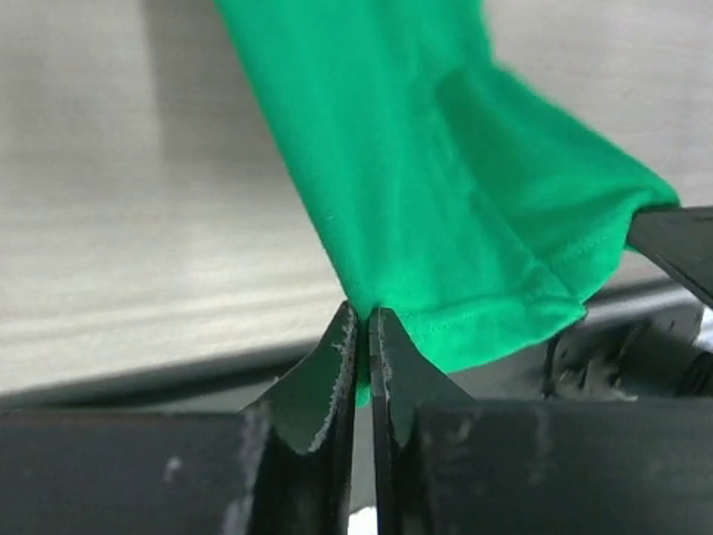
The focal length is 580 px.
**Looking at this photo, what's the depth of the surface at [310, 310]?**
12.6 inches

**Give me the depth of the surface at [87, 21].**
9.1 inches

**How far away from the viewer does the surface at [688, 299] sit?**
20.0 inches

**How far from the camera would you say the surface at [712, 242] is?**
8.4 inches

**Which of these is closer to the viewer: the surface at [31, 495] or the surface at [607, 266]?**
the surface at [31, 495]

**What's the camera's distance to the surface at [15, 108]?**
9.0 inches

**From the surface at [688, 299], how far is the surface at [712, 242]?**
13.4 inches

